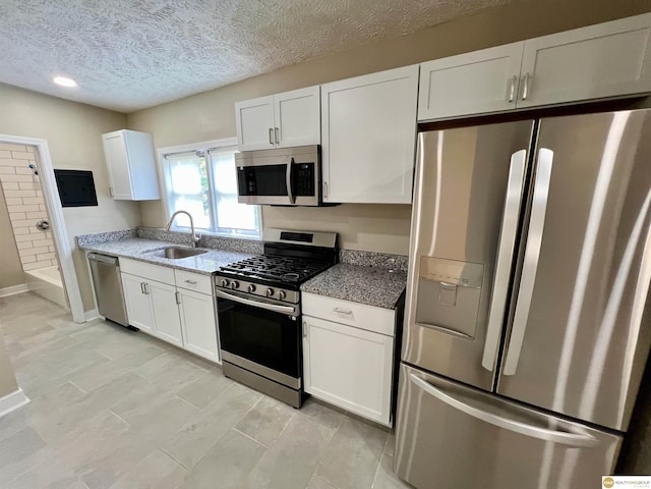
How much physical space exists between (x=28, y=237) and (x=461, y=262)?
607 centimetres

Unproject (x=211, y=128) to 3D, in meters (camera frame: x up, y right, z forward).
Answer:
(1.21, -1.20, 2.72)

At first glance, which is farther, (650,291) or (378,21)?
(378,21)

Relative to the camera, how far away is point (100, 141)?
3178mm

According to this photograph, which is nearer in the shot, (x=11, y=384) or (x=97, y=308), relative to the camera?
(x=11, y=384)

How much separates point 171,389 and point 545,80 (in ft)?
10.1

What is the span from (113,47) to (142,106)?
4.82ft

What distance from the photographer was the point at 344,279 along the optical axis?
1.81 meters

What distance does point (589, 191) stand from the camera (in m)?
0.85

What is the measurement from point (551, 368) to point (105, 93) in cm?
410

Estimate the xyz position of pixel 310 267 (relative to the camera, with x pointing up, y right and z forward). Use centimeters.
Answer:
(-18, -12, 204)

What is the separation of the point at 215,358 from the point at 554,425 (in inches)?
87.2

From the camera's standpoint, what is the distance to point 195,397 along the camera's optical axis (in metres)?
2.00

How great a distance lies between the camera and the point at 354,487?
1.39 m

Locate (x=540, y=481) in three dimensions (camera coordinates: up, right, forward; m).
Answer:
(-0.94, 0.85, 1.03)

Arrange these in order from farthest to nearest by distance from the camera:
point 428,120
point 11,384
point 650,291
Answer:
1. point 11,384
2. point 428,120
3. point 650,291

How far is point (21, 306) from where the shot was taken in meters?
3.60

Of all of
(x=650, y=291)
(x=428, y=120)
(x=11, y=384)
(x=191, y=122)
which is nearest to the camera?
(x=650, y=291)

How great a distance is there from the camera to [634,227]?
31.5 inches

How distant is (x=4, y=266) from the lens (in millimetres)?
3934

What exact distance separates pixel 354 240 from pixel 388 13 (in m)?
1.48

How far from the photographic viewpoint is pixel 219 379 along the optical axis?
7.20ft

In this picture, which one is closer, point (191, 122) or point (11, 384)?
point (11, 384)
